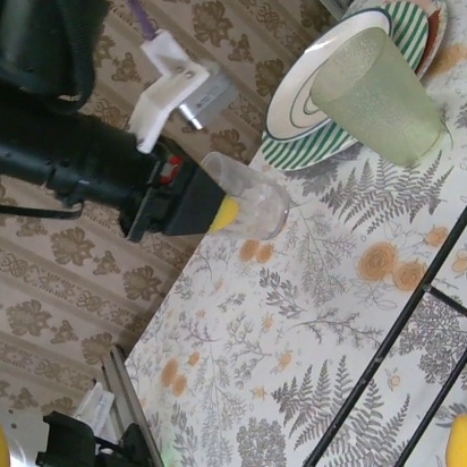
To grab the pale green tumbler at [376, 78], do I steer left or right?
The pale green tumbler at [376, 78]? right.
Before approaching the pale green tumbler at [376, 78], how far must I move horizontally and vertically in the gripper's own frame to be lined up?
It's 0.128 meters right and 0.063 meters up in the gripper's frame.
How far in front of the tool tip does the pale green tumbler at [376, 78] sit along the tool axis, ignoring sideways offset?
Close to 0.321 meters.
